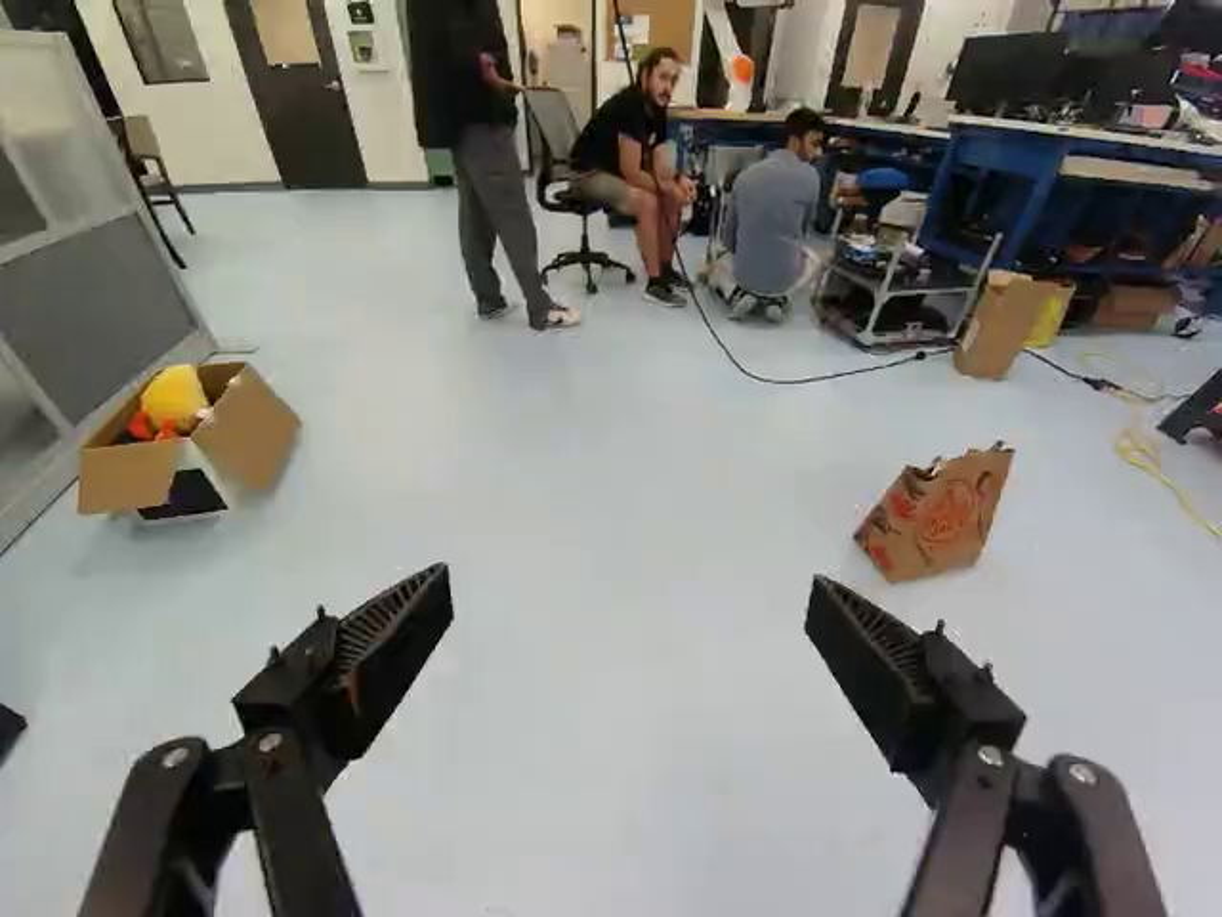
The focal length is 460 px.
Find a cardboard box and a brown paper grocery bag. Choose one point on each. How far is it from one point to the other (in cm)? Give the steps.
Cardboard box: at (1007, 314), depth: about 199.8 cm
Brown paper grocery bag: at (927, 526), depth: about 119.8 cm
Gap across the image: about 123.8 cm
Depth gap = 199.8 - 119.8 = 80.0 cm
Straight-line distance = sqrt(gap across the image^2 + depth gap^2) = sqrt(123.8^2 + 80.0^2) = 147.4 cm
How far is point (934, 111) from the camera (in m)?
3.252
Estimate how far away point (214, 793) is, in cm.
9.8
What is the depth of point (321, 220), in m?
4.107
